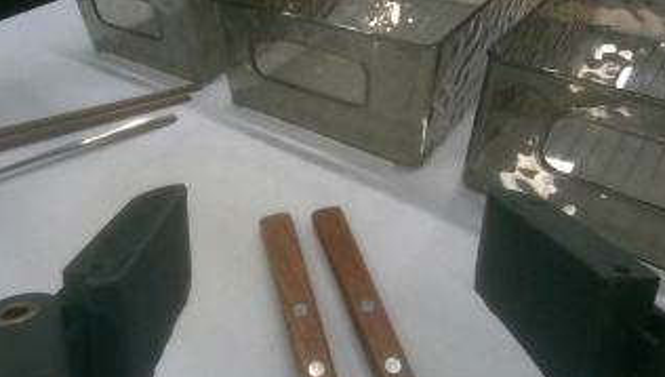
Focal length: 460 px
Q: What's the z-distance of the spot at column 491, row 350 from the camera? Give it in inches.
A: 7.4 inches from the camera.
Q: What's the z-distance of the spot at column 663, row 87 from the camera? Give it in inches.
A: 13.2 inches from the camera.
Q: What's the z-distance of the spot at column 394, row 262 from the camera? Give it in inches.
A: 8.7 inches from the camera.
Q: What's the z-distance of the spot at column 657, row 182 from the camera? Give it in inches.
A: 8.4 inches from the camera.
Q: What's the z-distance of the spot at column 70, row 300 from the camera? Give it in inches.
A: 2.4 inches from the camera.
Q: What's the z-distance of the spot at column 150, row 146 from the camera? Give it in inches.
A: 11.6 inches from the camera.
